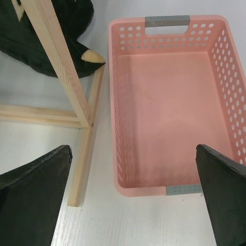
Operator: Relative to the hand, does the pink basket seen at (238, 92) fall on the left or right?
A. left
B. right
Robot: B
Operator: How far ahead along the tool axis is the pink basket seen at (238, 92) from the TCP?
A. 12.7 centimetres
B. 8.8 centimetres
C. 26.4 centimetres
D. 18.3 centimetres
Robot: D
